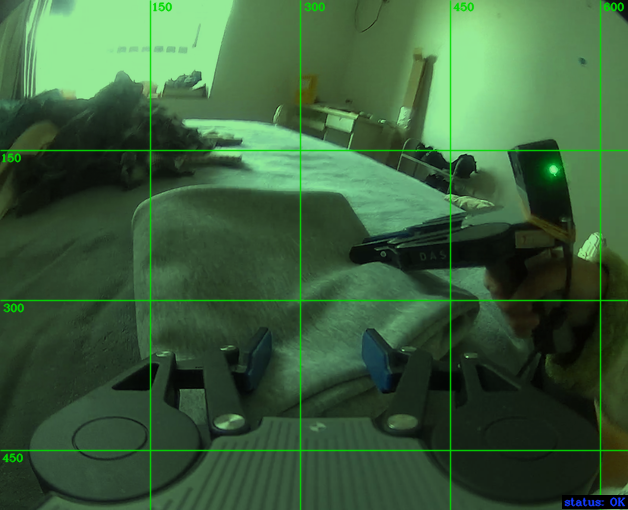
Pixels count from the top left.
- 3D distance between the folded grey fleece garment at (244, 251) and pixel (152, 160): 15.5 inches
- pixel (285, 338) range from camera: 6.3 inches
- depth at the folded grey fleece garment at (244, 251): 8.2 inches
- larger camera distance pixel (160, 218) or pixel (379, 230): pixel (379, 230)
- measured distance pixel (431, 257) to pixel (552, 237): 3.5 inches
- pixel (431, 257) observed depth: 7.7 inches
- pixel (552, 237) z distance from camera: 5.7 inches
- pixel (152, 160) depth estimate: 17.7 inches
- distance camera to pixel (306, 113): 86.0 inches
